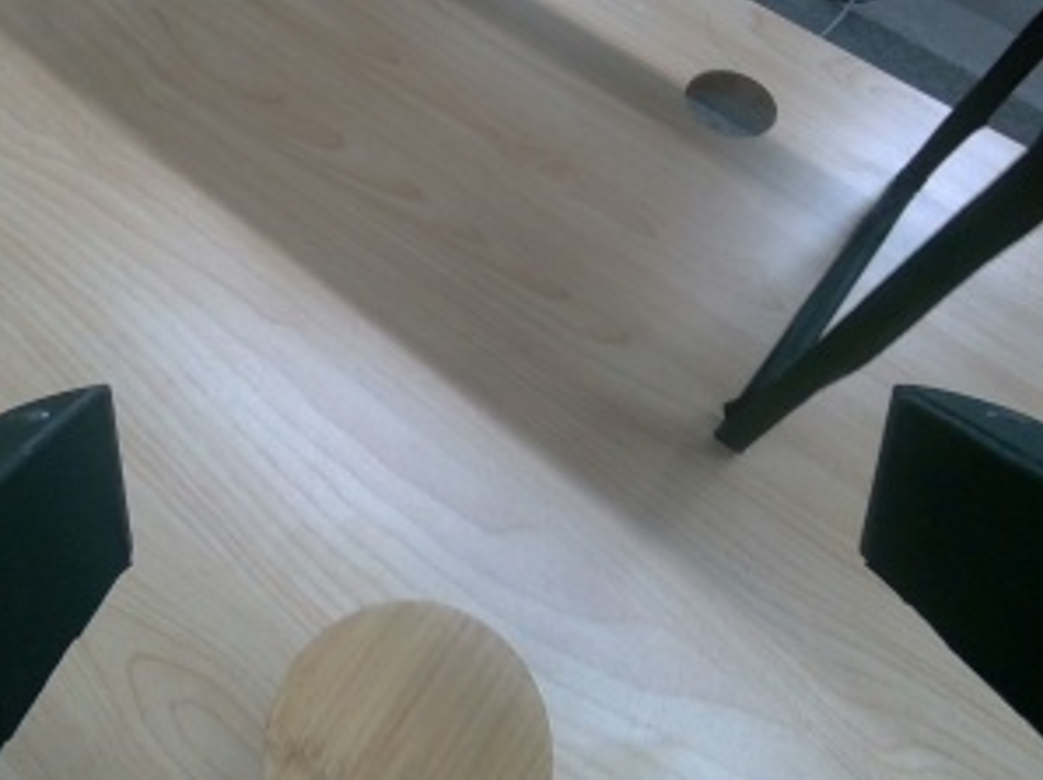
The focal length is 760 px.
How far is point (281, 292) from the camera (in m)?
0.327
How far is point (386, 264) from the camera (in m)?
0.337
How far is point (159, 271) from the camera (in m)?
0.329
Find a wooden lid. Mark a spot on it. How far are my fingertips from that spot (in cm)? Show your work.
Where the fingertips would meet: pixel (488, 419), depth ≈ 11.2 cm
Wooden lid: pixel (407, 701), depth ≈ 17.4 cm
Ahead = object depth − fingertip depth = 17.4 − 11.2 = 6.2 cm
Right of the fingertips ≈ -1.4 cm
Down from the fingertips ≈ 7.0 cm
Distance = √(ahead² + right² + down²) = √(6.2² + (-1.4)² + 7.0²) = 9.5 cm
